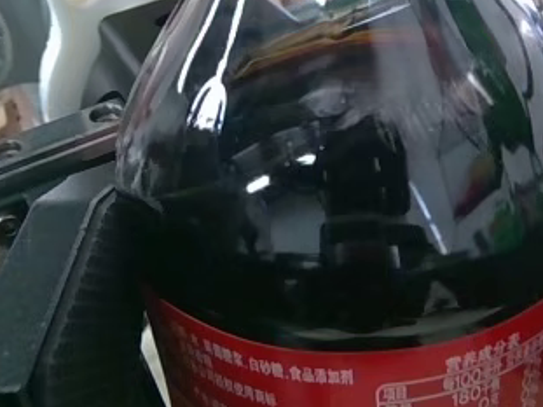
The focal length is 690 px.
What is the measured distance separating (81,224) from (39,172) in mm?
41

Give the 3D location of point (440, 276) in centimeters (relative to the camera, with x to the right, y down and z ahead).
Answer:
(1.6, 0.7, 6.5)

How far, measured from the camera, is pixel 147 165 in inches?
3.03

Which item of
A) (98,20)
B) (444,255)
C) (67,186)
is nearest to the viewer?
(444,255)

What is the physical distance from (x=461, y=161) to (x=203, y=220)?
2.7 cm

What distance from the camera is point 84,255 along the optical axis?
0.072 m

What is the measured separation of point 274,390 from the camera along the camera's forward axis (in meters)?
0.073

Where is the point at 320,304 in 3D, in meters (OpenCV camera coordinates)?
(0.005, 0.009, 0.067)

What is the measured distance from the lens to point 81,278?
6.9 cm

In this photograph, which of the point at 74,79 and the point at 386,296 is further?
the point at 74,79

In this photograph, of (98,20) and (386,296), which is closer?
(386,296)

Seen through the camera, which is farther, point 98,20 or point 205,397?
point 98,20

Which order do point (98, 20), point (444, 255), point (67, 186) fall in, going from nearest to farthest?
point (444, 255), point (67, 186), point (98, 20)

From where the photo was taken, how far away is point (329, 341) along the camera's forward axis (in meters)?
0.068

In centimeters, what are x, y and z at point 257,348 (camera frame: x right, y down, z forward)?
(-0.1, 1.4, 7.1)

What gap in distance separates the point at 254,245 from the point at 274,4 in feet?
0.084

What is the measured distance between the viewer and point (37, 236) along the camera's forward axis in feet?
0.247

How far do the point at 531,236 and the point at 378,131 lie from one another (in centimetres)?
1.8

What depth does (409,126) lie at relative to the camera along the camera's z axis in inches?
2.64

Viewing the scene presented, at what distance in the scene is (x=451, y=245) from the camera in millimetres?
66

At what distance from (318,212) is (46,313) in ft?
0.088

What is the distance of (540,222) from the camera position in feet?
0.224
